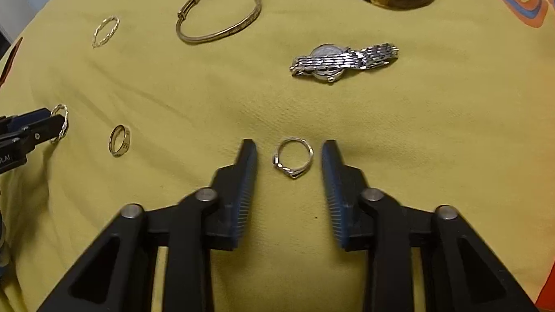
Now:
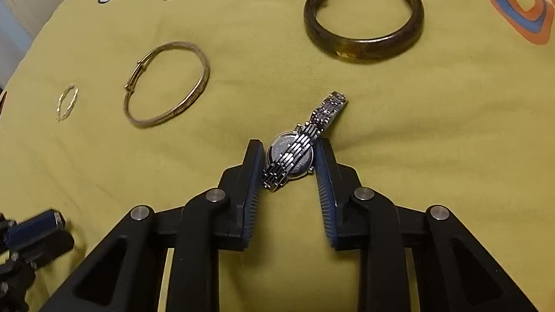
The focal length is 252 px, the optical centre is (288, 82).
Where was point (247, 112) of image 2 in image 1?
[298, 32]
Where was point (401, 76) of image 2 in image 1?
[419, 21]
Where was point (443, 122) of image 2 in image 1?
[451, 55]
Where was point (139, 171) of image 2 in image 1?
[190, 76]
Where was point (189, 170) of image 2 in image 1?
[243, 72]
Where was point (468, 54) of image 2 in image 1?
[471, 17]
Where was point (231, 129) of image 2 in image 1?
[284, 43]
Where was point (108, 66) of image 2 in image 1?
[156, 0]
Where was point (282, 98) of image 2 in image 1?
[327, 25]
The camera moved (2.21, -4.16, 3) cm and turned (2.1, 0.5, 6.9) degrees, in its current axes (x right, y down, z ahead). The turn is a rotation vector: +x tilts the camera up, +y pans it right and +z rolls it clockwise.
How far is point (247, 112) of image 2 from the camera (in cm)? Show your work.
Match in image 1: (298, 32)
Lens distortion: small
Corrected for the turn = (298, 32) rotated by (-2.1, -0.5, -6.9) degrees = (290, 41)
Parallax in y = 41 − 112 = -71 px
Pixels from centre = 41 − 82 = -41 px
Depth = (focal length × move down − pixels from centre × move ahead) ÷ parallax = (252 × (-4.16) − (-41) × 3) ÷ (-71) = (-1048.32 − (-123)) ÷ (-71) = -925.32 ÷ (-71) = 13.0 cm
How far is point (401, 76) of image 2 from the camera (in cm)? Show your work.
Match in image 1: (419, 21)
Lens distortion: too large to triangulate
Depth by eye ≈ 11.8 cm
